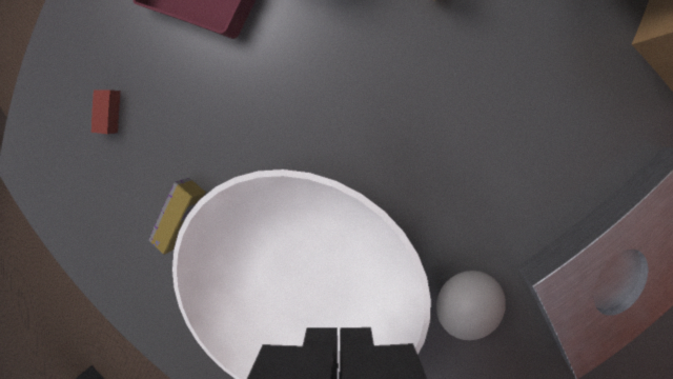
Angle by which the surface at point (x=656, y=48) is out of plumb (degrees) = 0
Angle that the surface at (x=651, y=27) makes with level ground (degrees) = 90
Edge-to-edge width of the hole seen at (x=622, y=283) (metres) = 0.043
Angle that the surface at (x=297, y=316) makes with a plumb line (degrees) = 90
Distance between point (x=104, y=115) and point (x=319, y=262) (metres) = 0.188
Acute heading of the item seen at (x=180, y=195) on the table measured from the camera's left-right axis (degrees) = 54
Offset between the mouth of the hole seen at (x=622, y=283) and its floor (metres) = 0.008
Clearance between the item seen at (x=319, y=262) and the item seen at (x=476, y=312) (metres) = 0.010
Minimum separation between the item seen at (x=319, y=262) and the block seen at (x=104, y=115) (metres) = 0.106
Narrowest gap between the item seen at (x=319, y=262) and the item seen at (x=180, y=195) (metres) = 0.020
